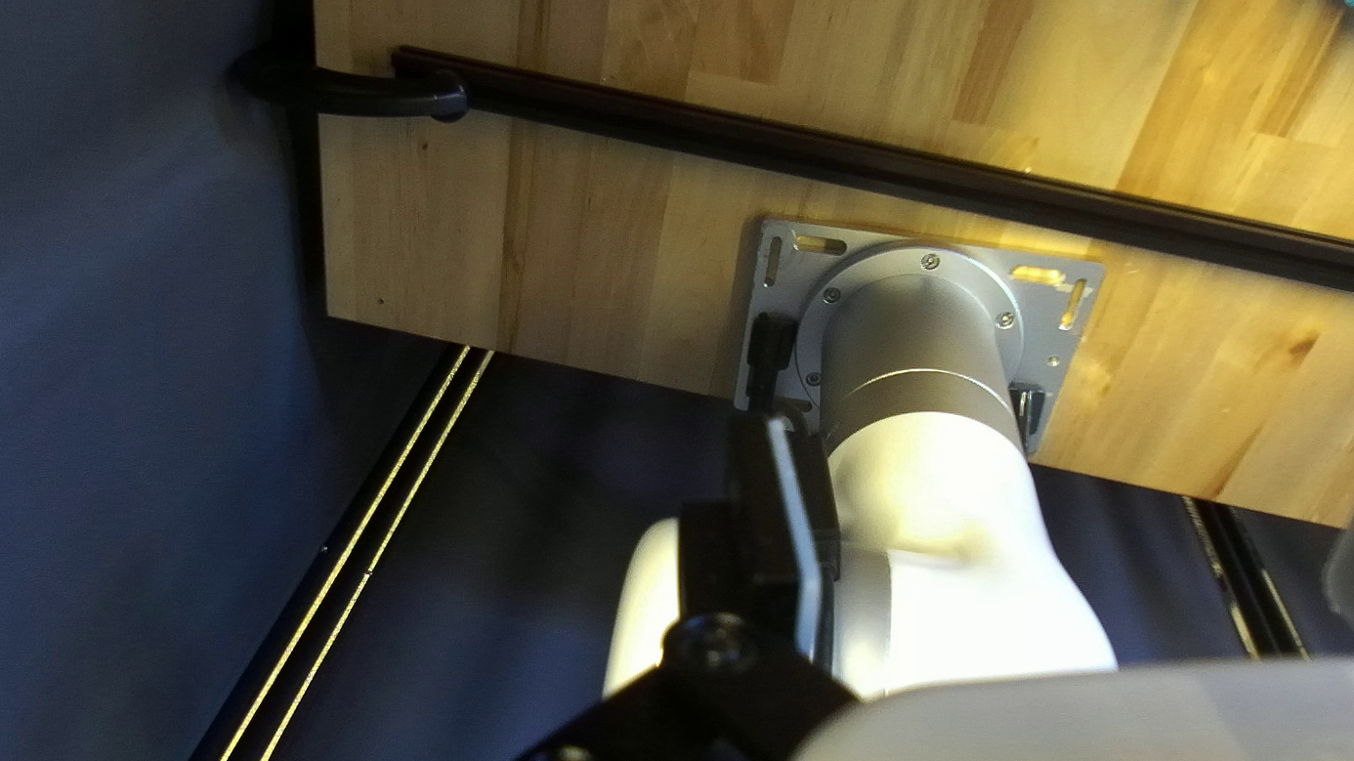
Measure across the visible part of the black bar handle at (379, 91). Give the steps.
Real span ≈ 11.9 cm
Edge pixels: (231, 68), (469, 105)
Apparent span = √((469 - 231)² + (105 - 68)²) = 241 px
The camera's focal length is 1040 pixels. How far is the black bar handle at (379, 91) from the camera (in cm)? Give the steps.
Distance = focal length · real span / apparent span = 1040 · 11.9 / 241 = 51.4 cm
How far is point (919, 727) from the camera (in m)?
0.075
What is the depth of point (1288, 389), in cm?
57.3
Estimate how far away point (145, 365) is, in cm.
49.9
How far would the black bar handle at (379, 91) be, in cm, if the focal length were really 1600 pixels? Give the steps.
Distance = focal length · real span / apparent span = 1600 · 11.9 / 241 = 79.0 cm
